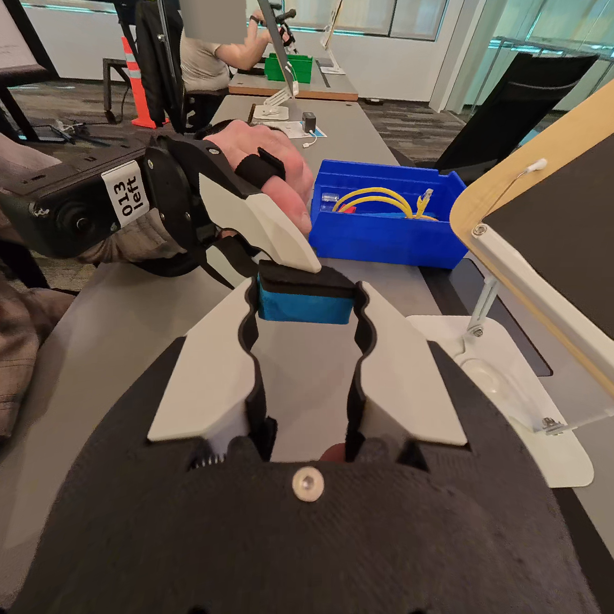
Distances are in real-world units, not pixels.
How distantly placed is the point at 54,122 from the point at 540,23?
634.8cm

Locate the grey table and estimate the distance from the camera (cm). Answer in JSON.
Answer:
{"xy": [126, 335], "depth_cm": 35.6}

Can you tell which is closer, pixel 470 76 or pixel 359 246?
pixel 359 246

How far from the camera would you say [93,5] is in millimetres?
3238

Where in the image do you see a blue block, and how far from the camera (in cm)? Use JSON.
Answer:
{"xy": [302, 307], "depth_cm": 12.9}

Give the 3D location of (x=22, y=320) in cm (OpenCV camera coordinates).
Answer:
(-34.1, 1.6, 30.9)

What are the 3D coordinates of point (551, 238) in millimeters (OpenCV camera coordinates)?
(213, -60, 225)

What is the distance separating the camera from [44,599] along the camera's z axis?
1.56 inches

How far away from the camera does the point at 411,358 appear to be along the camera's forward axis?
8.4 cm

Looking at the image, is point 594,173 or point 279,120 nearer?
point 594,173

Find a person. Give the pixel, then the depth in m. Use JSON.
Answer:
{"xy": [206, 66], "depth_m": 1.630}

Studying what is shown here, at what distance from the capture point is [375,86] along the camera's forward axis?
13.482ft

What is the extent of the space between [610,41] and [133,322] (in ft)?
22.202

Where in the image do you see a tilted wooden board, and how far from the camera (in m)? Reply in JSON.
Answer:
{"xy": [518, 166], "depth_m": 0.273}

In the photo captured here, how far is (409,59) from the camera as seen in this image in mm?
3885

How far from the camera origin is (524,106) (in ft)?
3.002

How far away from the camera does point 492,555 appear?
0.136 feet

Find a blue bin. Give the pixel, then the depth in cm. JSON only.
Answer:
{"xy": [385, 246], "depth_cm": 45.7}

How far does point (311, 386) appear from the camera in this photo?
326mm

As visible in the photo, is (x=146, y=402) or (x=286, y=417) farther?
(x=286, y=417)

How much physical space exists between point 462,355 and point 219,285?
38.4 centimetres

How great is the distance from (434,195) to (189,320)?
56.3cm
